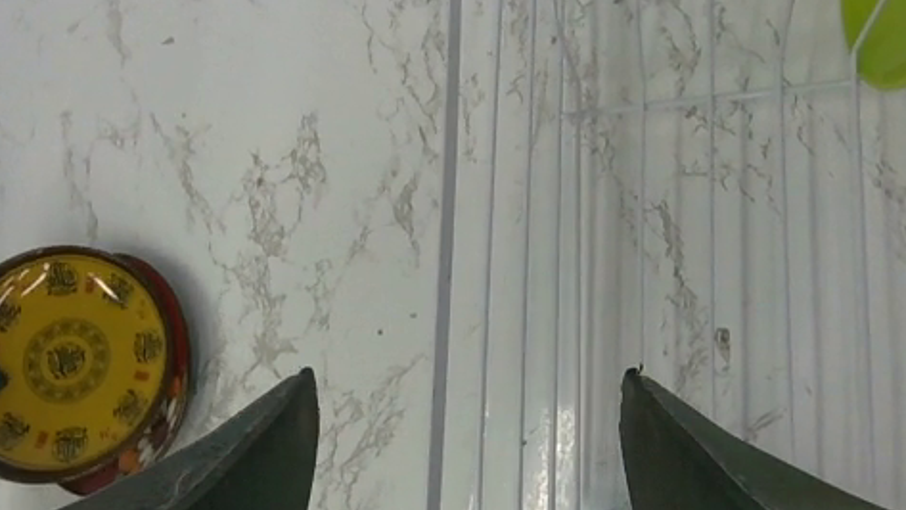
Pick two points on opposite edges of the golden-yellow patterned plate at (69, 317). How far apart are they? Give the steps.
Real size: about 14.8 cm
Edges: (37, 252), (88, 473)
Apparent size = sqrt((88 - 37)^2 + (473 - 252)^2) = 227 px
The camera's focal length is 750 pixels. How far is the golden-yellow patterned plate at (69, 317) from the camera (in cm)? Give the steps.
Depth = focal length * real size / apparent size = 750 * 14.8 / 227 = 48.9 cm
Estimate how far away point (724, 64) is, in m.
0.360
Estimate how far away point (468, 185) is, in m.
0.411
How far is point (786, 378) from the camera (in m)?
0.330
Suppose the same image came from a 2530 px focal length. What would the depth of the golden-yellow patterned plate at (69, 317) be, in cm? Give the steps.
Depth = focal length * real size / apparent size = 2530 * 14.8 / 227 = 165.0 cm
